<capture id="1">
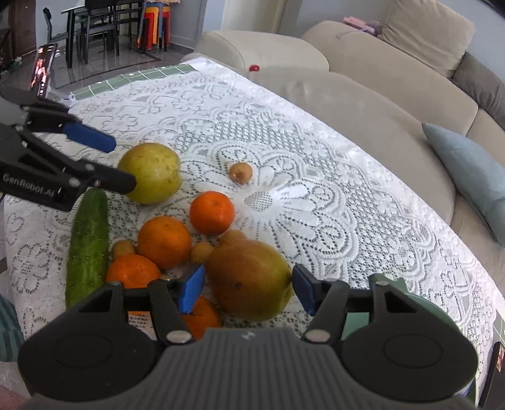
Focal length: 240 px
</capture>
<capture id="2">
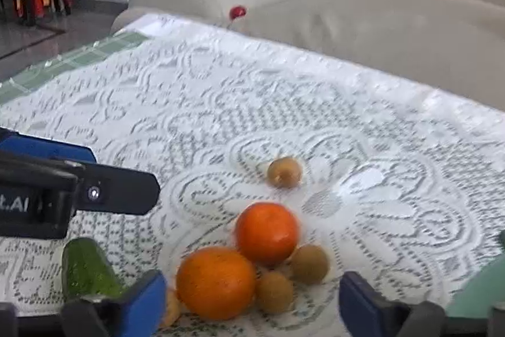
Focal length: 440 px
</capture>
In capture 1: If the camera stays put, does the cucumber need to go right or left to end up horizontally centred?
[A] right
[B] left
[A]
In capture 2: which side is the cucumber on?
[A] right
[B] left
[B]
